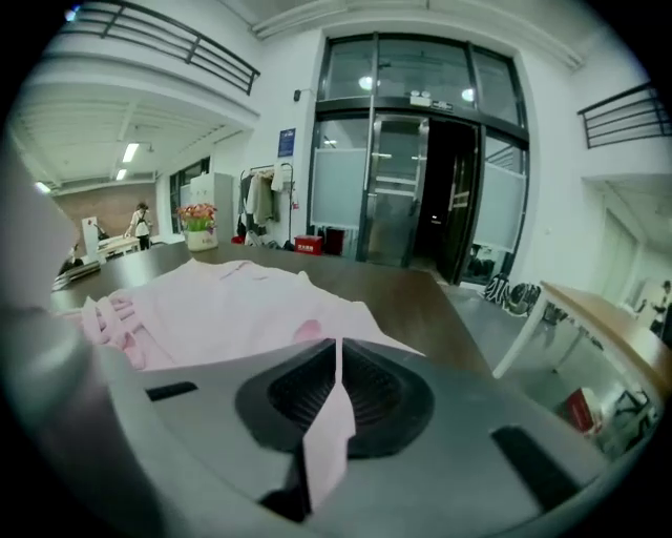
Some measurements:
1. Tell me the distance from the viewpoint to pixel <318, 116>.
2037 mm
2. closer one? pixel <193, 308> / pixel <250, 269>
Pixel <193, 308>
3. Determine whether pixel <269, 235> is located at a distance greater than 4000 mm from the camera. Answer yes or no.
No
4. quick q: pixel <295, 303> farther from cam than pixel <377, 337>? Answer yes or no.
Yes
